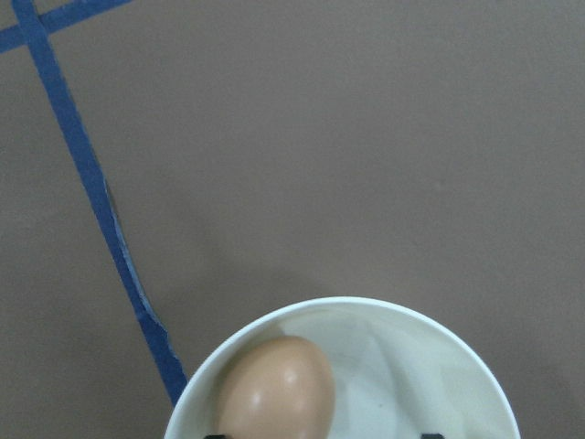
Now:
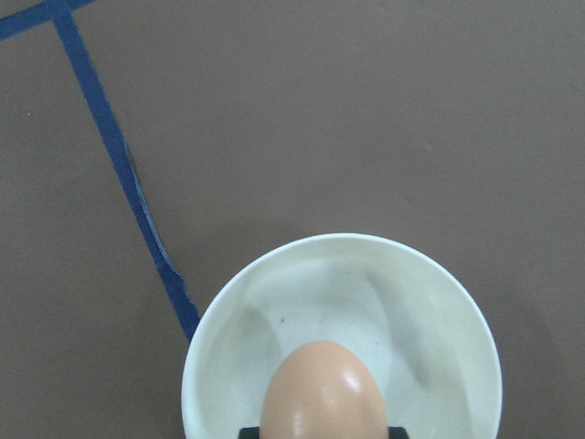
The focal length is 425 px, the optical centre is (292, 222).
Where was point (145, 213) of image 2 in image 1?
[125, 257]
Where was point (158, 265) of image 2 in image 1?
[139, 316]
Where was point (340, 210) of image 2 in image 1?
[341, 256]
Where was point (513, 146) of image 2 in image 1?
[533, 186]
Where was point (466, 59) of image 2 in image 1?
[482, 90]
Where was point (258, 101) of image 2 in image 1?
[251, 134]
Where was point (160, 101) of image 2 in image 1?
[143, 133]
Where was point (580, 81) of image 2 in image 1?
out of view
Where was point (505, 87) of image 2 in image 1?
[524, 120]
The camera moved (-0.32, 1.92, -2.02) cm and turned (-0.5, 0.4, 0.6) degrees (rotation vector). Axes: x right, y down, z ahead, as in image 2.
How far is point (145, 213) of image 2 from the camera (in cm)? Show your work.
Match in image 1: (125, 257)
Lens distortion: small
Without the rotation = (125, 257) rotated by (0.5, -0.4, -0.6) degrees = (122, 255)
Disparity in y = 255 - 213 = 42 px
Pixels from centre = 255 - 222 = 33 px
Depth = (focal length * move down - pixels from centre * move ahead) / disparity = (425 * 1.92 - 33 * (-2.02)) / 42 = (816 - (-66.66)) / 42 = 882.66 / 42 = 21.0 cm
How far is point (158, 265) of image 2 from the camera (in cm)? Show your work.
Match in image 1: (139, 316)
Lens distortion: small
Without the rotation = (139, 316) rotated by (0.5, -0.4, -0.6) degrees = (137, 314)
Disparity in y = 314 - 265 = 49 px
Pixels from centre = 314 - 222 = 92 px
Depth = (focal length * move down - pixels from centre * move ahead) / disparity = (425 * 1.92 - 92 * (-2.02)) / 49 = (816 - (-185.84)) / 49 = 1001.84 / 49 = 20.4 cm
